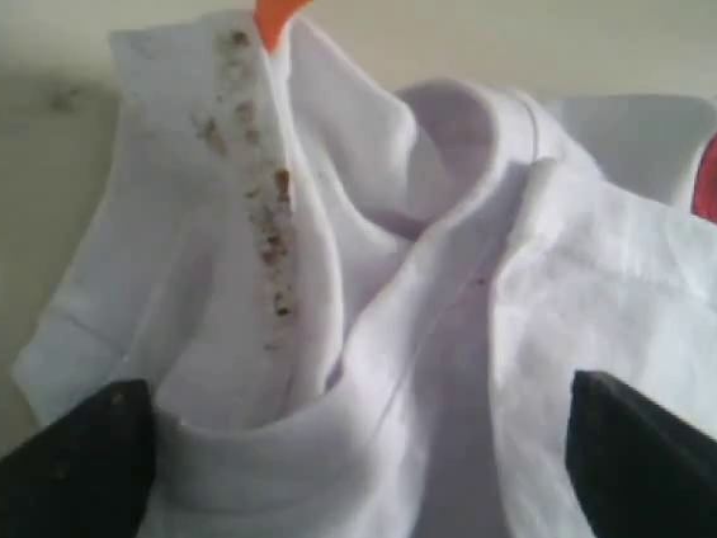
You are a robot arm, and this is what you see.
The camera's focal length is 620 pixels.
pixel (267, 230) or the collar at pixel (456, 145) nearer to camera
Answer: pixel (267, 230)
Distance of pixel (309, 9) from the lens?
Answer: 17.3 cm
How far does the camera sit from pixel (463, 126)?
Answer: 14.8 cm
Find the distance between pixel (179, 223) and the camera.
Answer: 13.0 cm
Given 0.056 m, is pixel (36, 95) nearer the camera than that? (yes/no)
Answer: no
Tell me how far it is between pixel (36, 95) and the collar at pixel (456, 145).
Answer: 9.5 cm
